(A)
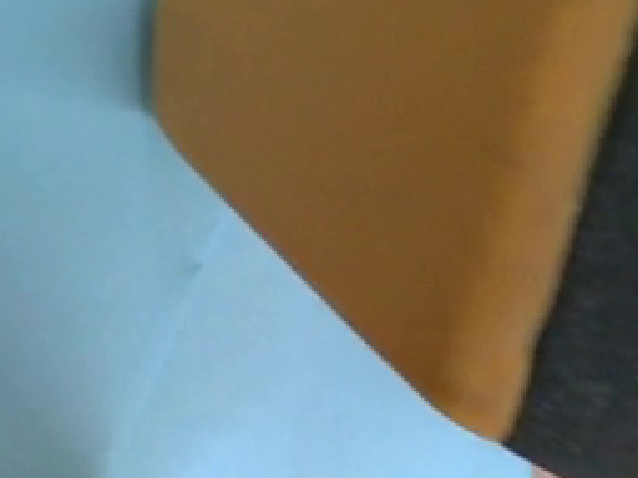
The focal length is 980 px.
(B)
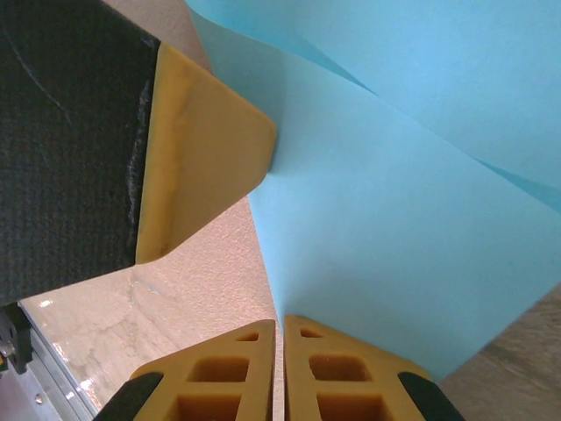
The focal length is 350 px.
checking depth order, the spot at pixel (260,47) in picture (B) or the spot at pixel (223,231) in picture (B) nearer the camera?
The closer one is the spot at pixel (260,47) in picture (B).

